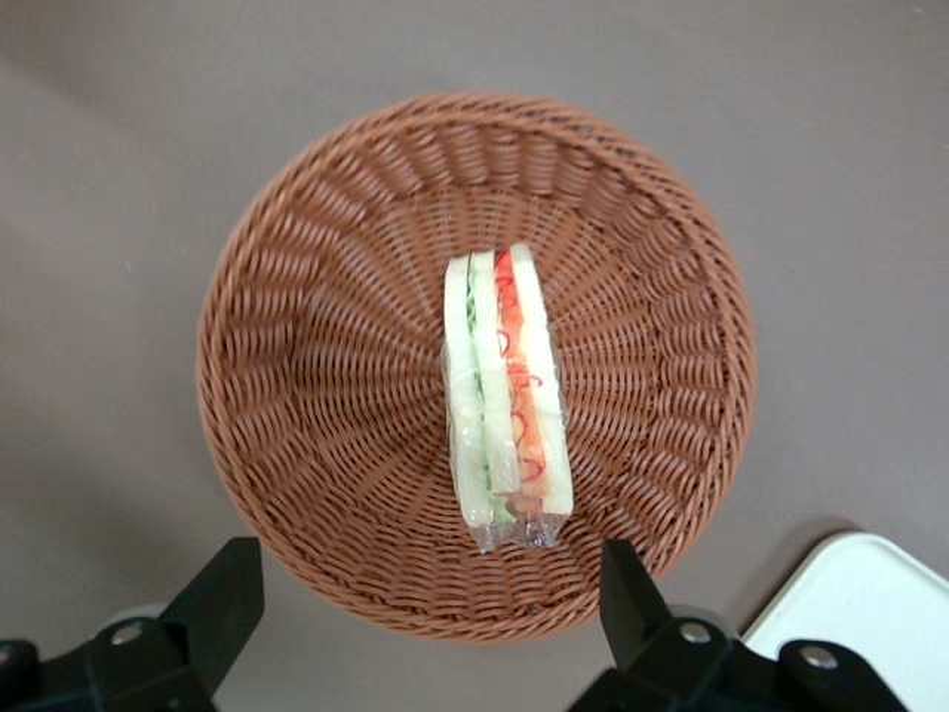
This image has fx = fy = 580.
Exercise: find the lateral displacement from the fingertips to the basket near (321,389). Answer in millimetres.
Roughly 81 mm to the left for the basket near (321,389).
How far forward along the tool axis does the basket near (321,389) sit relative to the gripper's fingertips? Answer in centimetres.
Around 18.6 cm to go.
